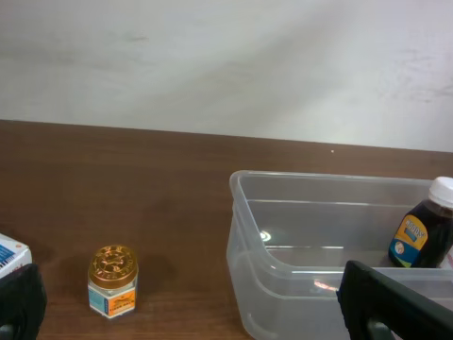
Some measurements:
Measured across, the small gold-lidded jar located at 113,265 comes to 1.5 in.
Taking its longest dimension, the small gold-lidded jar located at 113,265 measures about 2.3 in.
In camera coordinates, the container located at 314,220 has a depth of 13.7 in.
